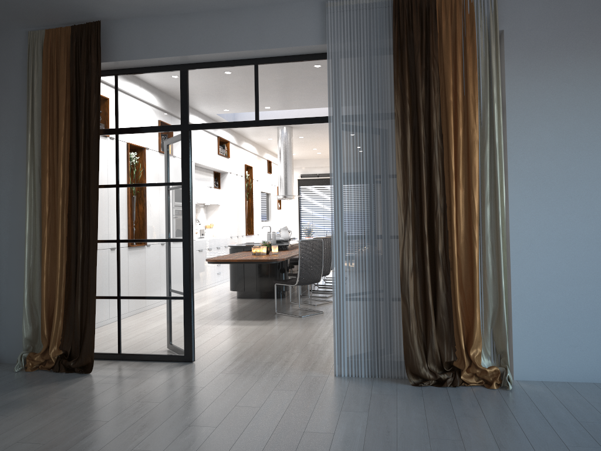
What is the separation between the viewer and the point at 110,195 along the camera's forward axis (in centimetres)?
486

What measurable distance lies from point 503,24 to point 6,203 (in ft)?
15.0

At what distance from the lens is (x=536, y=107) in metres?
3.99

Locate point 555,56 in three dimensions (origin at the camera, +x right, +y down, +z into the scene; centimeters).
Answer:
(195, -119, 397)

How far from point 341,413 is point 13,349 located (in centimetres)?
322

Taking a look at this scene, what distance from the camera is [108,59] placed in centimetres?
464

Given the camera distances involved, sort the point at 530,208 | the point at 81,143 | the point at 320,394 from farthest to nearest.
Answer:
the point at 81,143 > the point at 530,208 > the point at 320,394

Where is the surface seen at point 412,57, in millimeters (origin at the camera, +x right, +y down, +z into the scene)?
(879, -1205, 4071)

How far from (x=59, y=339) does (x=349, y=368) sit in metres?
2.52

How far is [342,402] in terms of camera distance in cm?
356

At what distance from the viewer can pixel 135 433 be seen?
3098 mm

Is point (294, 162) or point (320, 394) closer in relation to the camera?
point (320, 394)

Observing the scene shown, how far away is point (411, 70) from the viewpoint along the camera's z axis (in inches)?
160

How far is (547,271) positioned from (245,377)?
249 cm

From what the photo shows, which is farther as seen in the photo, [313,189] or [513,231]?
[313,189]

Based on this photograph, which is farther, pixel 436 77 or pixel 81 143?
pixel 81 143

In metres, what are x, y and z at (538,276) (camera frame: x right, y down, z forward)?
(1.81, 0.49, 3.96)

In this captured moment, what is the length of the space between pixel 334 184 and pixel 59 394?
2619 mm

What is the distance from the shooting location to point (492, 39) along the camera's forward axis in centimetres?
399

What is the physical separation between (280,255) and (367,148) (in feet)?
11.1

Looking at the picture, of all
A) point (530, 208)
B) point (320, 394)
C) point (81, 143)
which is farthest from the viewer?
point (81, 143)

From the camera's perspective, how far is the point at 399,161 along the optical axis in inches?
157

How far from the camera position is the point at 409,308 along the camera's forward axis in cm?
391
